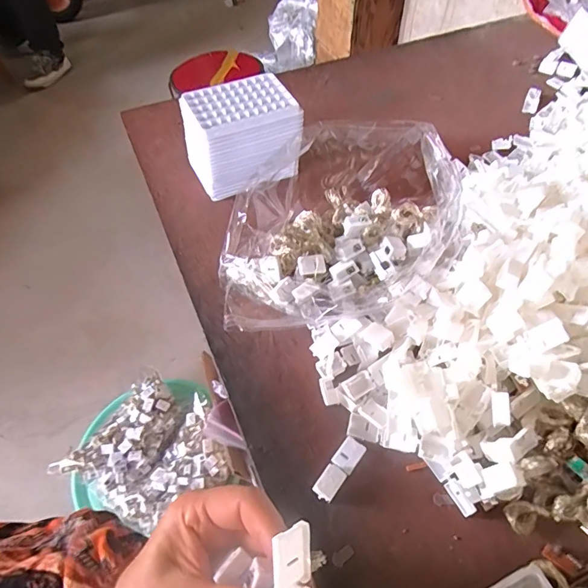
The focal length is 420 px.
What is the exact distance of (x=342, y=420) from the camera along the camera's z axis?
0.38m

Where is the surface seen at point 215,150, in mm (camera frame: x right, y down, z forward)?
(-93, -169, 493)

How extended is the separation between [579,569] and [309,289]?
297mm

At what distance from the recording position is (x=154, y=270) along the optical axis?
4.600ft

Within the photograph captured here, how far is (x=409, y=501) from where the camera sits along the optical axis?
0.34 meters

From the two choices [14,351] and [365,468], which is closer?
[365,468]

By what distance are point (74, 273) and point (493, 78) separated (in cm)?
132.8

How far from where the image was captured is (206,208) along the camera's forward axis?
546 mm

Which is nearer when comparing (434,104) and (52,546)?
(52,546)

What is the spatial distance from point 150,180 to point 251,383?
33.2cm

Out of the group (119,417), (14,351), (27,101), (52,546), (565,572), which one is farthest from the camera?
(27,101)

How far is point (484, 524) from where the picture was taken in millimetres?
330

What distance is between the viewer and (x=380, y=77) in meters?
0.72

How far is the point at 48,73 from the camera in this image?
6.934ft

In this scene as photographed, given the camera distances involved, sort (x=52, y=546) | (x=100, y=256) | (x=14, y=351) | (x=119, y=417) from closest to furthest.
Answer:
(x=52, y=546) < (x=119, y=417) < (x=14, y=351) < (x=100, y=256)

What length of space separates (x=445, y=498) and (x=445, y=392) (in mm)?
87

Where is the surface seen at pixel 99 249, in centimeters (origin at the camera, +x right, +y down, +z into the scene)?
(-66.3, -15.3, 142.4)

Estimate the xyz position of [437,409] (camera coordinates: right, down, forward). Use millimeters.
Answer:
(118, 94, 343)

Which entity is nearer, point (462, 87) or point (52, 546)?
point (52, 546)

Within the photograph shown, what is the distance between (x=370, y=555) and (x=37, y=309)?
1.41 metres

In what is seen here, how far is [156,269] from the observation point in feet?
4.60

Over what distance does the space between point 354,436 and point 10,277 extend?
1.48 m

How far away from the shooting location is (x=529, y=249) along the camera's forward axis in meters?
0.38
